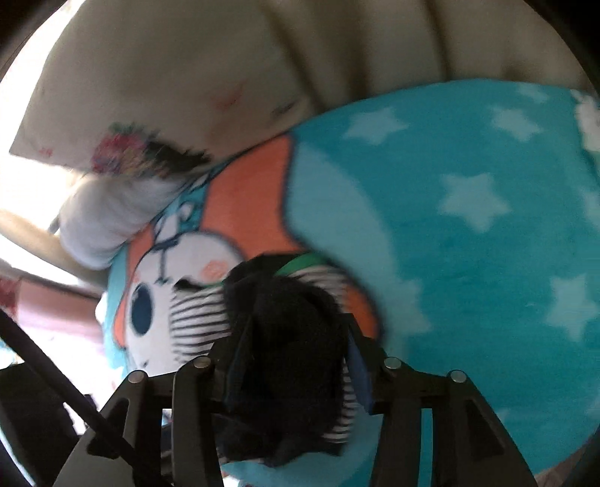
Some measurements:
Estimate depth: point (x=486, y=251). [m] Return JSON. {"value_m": 0.118}
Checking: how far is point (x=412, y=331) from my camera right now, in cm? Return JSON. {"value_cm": 13.4}
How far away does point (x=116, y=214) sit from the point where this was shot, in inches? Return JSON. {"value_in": 11.6}
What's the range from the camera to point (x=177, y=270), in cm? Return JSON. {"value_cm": 28.1}
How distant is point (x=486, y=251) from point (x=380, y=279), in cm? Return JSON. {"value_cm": 8.3}
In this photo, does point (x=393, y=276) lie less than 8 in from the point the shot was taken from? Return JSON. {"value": true}
